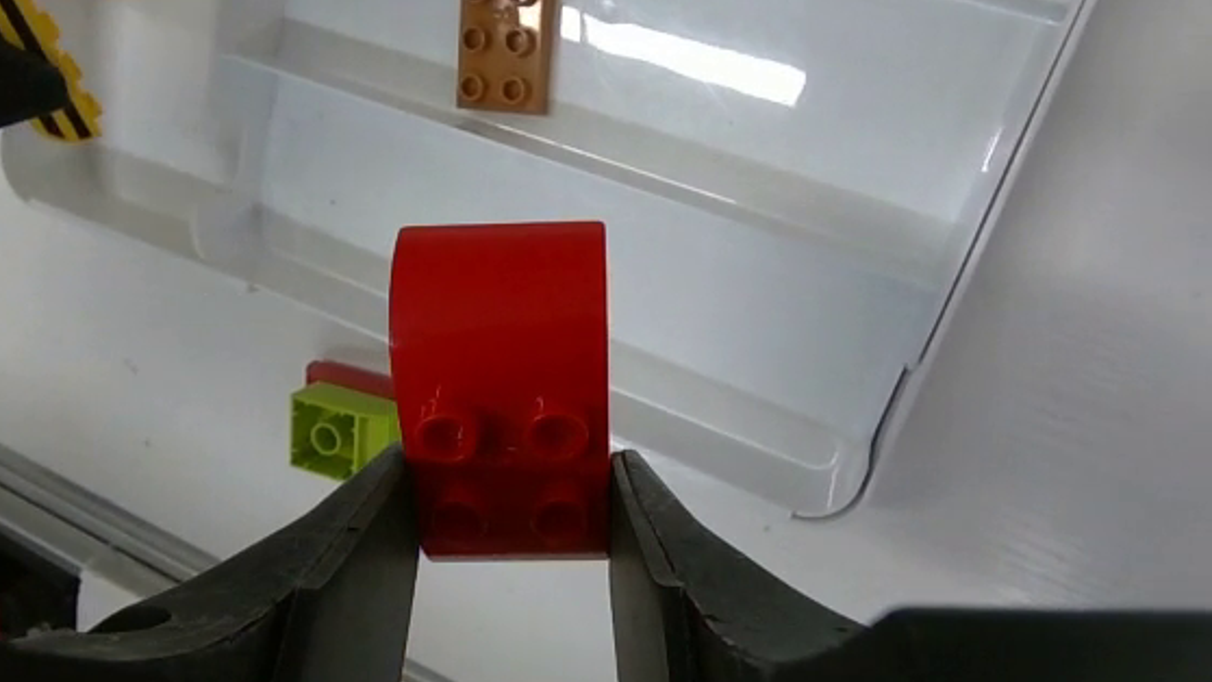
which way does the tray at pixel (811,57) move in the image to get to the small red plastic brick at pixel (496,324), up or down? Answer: down
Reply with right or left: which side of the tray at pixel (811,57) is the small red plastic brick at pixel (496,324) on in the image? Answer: left
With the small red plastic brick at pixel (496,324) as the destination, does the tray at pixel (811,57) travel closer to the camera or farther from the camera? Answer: closer
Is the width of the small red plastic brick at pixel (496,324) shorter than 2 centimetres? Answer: no
